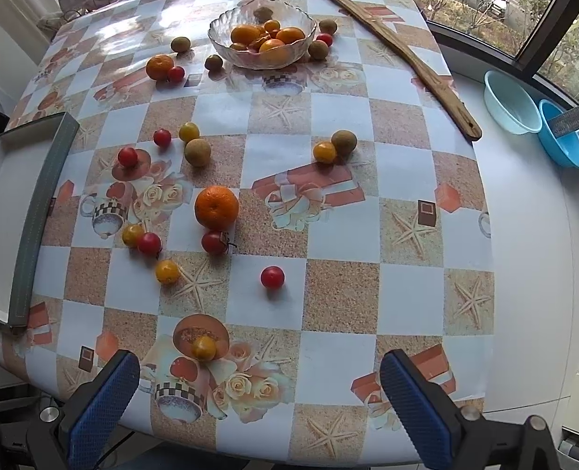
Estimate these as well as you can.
* **range the yellow tomato at pixel (203, 348) to the long wooden stick at pixel (386, 41):** 44 centimetres.
* **distance to the long wooden stick at pixel (386, 41) minus distance to the orange at pixel (216, 207):** 9 centimetres.
* **the yellow tomato at pixel (203, 348) depth (from camera):** 22 centimetres.
